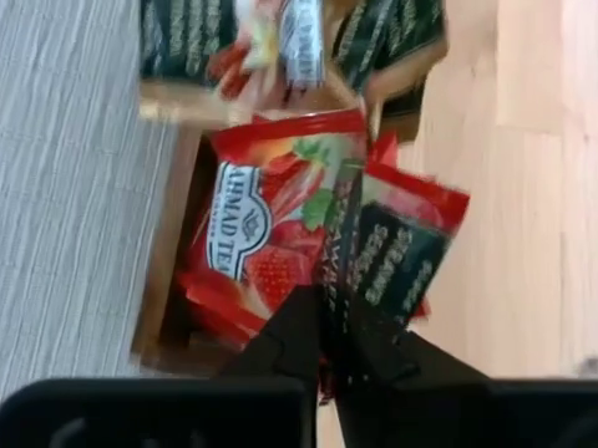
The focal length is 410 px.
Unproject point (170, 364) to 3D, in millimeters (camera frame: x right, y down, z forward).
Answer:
(-44, 47, 134)

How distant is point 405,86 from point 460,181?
0.115 meters

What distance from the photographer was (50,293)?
16.4 cm

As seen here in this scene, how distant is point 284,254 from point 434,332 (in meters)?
0.139

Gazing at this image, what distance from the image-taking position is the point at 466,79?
9.52 inches

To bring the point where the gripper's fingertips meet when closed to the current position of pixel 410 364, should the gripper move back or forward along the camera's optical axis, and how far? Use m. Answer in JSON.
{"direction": "back", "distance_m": 0.047}

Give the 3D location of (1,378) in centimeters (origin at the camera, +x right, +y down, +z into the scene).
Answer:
(-12.0, 6.3, 15.6)

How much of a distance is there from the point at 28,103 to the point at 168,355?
0.126m

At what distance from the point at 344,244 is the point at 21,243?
142 mm

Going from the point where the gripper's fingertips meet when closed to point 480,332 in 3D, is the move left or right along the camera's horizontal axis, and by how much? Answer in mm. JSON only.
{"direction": "right", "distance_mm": 95}

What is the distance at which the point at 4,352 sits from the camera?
0.157 metres

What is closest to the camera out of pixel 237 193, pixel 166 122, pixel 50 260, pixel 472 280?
pixel 237 193

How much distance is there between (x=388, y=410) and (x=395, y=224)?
0.057m

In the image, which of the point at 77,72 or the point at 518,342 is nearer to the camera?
the point at 77,72

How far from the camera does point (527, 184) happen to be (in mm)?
248

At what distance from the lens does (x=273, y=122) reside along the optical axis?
12.1 centimetres

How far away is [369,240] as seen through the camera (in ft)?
0.358

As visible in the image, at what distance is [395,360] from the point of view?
2.53 inches

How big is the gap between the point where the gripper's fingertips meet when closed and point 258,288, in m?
0.018

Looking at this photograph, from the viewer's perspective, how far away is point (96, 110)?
17.7 cm

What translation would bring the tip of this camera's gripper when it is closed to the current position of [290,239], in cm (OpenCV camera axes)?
(-0.8, -1.5, 0.5)

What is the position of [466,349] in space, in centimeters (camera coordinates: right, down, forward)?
(9.1, 6.9, 22.4)

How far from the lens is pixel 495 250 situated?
0.236 metres

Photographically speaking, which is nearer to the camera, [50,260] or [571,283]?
[50,260]

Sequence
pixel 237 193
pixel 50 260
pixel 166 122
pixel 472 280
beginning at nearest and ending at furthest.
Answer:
pixel 237 193, pixel 50 260, pixel 166 122, pixel 472 280

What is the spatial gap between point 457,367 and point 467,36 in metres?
0.239

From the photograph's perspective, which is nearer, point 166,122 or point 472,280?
point 166,122
